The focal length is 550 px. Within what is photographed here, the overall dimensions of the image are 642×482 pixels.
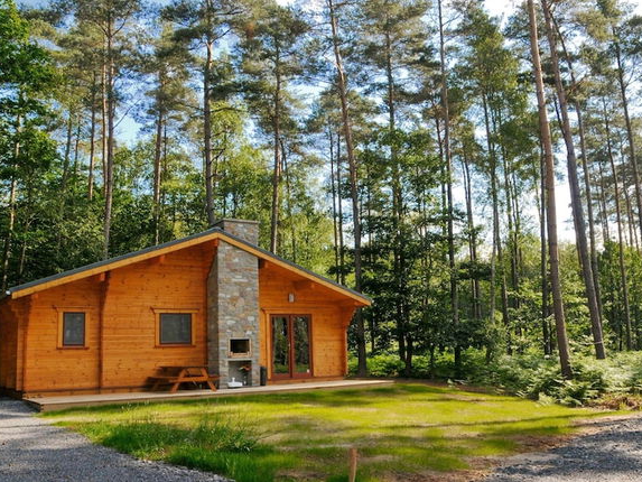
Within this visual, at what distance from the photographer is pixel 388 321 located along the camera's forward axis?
18.1 metres

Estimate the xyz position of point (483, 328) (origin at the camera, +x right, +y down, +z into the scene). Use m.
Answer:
(5.08, 2.75, 17.17)

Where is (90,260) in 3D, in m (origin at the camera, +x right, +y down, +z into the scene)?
(-8.21, 0.70, 19.40)

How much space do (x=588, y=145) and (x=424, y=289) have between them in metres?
13.1

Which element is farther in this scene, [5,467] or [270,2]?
[270,2]

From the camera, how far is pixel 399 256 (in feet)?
60.8

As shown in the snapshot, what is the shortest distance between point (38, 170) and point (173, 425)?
1332cm

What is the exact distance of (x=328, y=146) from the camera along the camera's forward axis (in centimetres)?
2852

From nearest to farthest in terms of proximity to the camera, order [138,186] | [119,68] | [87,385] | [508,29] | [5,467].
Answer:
[5,467] → [87,385] → [508,29] → [119,68] → [138,186]

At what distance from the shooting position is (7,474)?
17.1ft

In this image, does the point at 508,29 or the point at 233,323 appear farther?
the point at 508,29

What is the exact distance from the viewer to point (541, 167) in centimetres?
2027

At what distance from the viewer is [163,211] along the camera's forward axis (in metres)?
25.7

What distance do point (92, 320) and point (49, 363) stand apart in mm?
1237

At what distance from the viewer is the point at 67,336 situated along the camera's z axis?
12.1 meters

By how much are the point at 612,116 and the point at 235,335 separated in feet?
64.3

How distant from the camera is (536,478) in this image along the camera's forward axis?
5.69m

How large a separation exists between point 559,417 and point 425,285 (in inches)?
323

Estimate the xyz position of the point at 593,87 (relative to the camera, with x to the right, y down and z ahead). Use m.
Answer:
(9.59, -5.39, 19.38)

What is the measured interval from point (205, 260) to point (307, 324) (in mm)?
3404

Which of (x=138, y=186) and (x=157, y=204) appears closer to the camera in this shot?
(x=157, y=204)

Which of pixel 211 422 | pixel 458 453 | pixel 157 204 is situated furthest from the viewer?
pixel 157 204

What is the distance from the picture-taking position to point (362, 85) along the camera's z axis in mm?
20029
